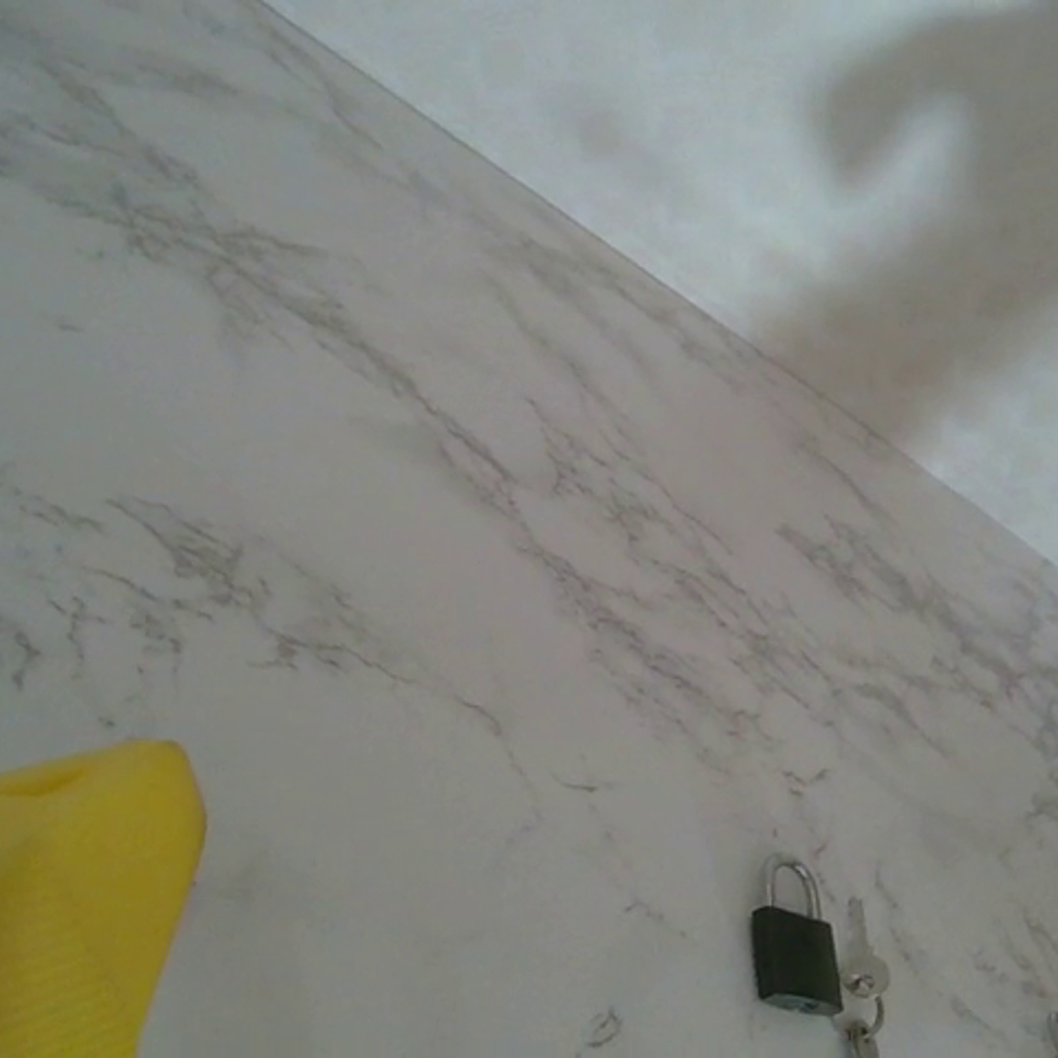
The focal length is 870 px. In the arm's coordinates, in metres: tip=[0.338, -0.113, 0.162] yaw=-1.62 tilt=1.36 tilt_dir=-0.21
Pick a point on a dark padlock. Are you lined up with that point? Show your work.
Dark padlock: at (792, 946)
Where the gripper would land if it went straight down: below the image
Offset right in the image: about 0.168 m
Offset up in the image: about 0.059 m
Image right, in the arm's axes = (cos(yaw), sin(yaw)) = (cos(-1.62), sin(-1.62)) = (-0.049, -0.999)
Image up, in the arm's axes = (-sin(yaw), cos(yaw)) = (0.999, -0.049)
Move = offset right * image right + offset up * image up = 0.168 * (-0.049, -0.999) + 0.059 * (0.999, -0.049) = (0.051, -0.171) m
New position = tip + move = (0.338, -0.113) + (0.051, -0.171) = (0.389, -0.284) m
Distance to move = sqrt(0.051^2 + (-0.171)^2) = 0.178 m
Lined up (within 0.02 m)? 0.178 >= 0.02, so no
